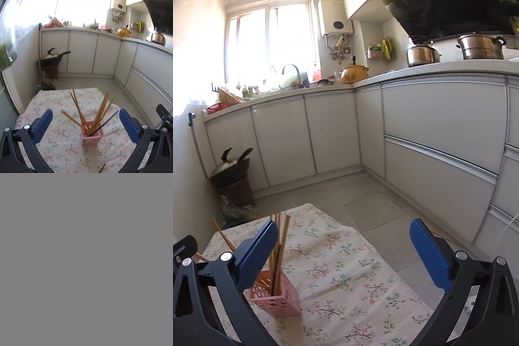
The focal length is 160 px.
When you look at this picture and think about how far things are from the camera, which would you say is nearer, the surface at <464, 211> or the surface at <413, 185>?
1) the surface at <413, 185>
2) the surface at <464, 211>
2)
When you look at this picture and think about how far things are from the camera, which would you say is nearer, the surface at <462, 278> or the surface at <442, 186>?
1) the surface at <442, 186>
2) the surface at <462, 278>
2)
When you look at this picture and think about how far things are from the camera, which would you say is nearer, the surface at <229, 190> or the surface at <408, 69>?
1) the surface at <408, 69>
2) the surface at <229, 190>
1)
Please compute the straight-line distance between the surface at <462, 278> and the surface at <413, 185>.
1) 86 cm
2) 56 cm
1)
